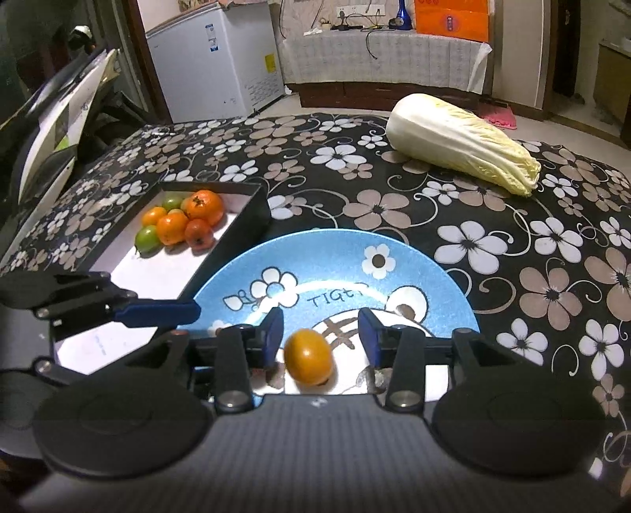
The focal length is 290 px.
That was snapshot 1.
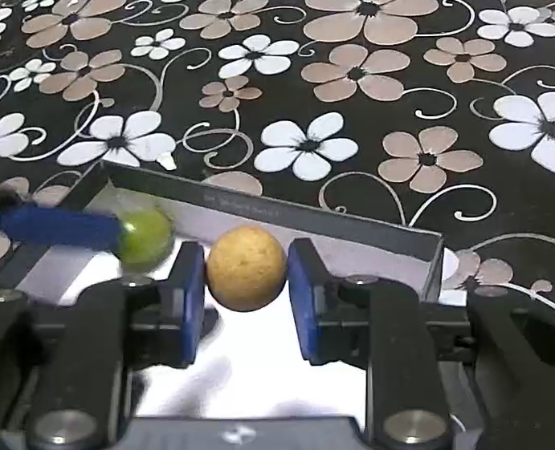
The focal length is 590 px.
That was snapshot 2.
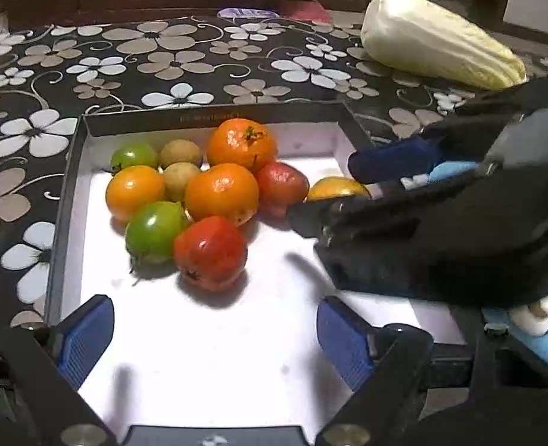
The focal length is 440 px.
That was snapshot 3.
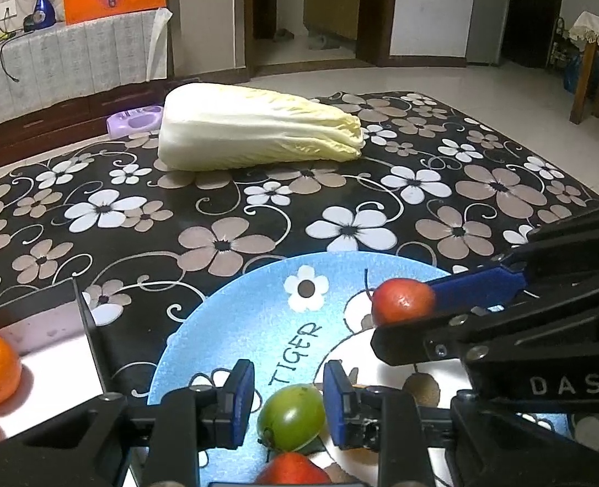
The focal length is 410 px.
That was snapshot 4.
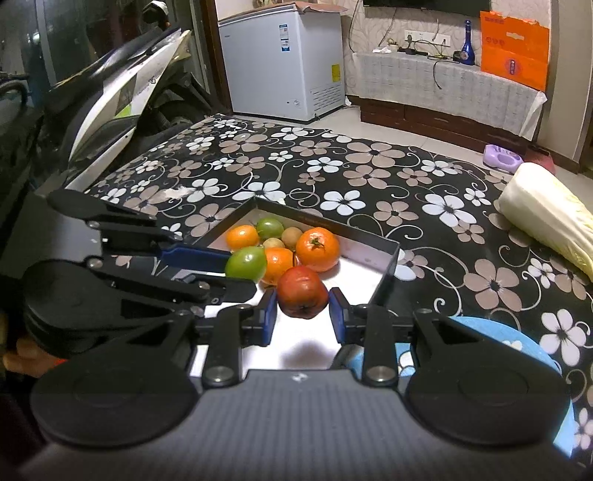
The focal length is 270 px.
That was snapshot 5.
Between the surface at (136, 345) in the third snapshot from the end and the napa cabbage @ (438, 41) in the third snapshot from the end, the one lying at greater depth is the napa cabbage @ (438, 41) in the third snapshot from the end.
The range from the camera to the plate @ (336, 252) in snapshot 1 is 236mm.
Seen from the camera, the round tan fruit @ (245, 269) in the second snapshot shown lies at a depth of 135mm.
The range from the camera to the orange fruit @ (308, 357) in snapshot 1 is 162mm.
